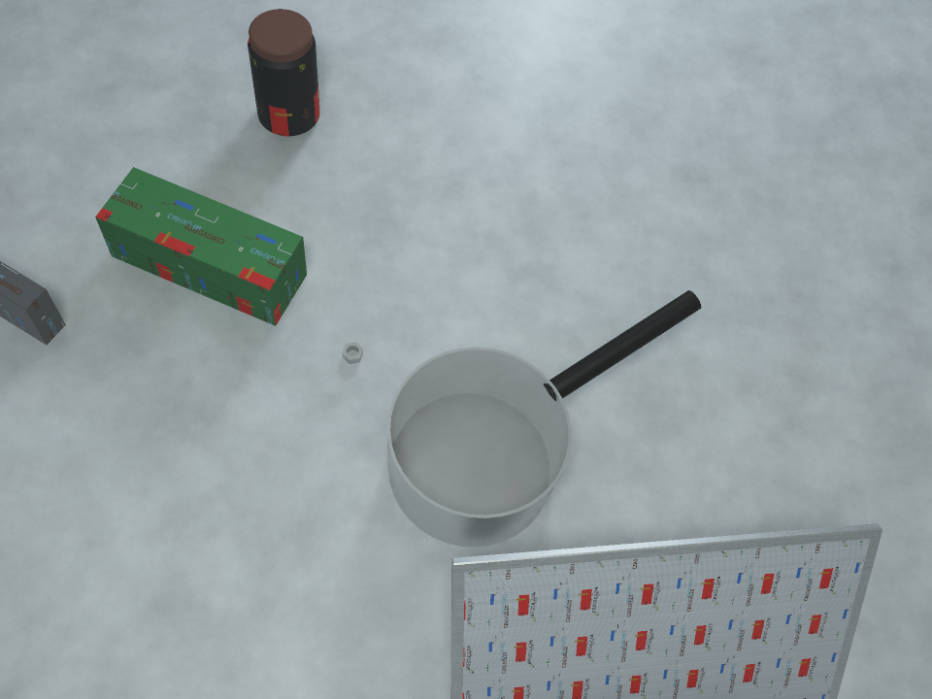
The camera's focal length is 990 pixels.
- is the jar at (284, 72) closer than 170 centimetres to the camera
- Yep
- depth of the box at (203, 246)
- 100.1 centimetres
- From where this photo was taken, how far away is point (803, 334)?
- 110.2 centimetres
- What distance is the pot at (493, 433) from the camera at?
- 101.0 centimetres
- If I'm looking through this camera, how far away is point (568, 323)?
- 108.3 centimetres
